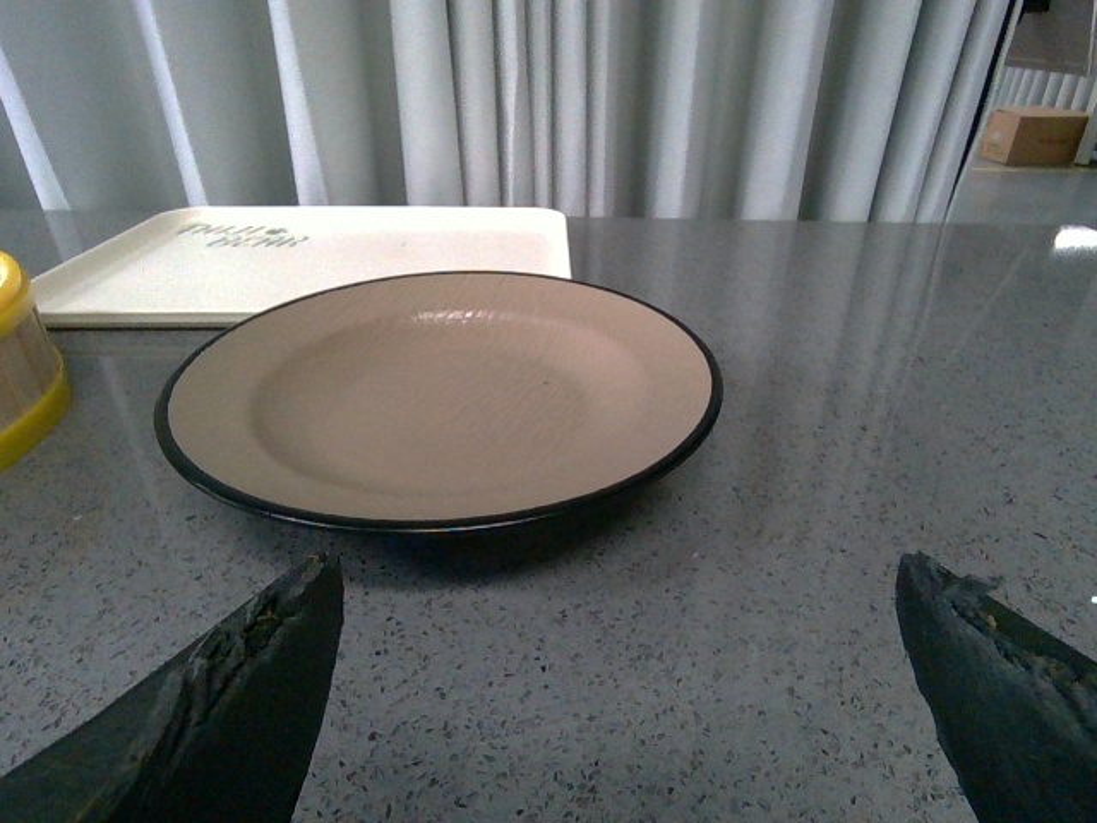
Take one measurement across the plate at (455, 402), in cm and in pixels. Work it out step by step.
Real span ~ 21.2 cm
Edge pixels: (158, 402), (720, 402)
Span in pixels = 720 - 158 = 562 px
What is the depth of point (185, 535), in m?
0.264
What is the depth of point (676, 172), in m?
0.676
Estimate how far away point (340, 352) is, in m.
0.333
